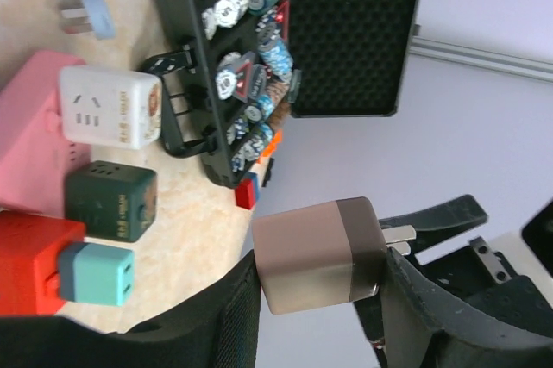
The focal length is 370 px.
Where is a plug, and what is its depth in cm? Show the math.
Location: (111, 98)
Opposite edges: (104, 145), (114, 68)
Span in the image = sqrt((114 - 104)^2 + (145 - 68)^2) = 78 px
Actual span: about 5.9 cm
Depth = focal length * actual span / span in the image = 370 * 5.9 / 78 = 28.0 cm
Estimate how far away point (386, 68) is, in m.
0.650
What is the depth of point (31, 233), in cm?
26.0
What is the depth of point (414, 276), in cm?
11.2
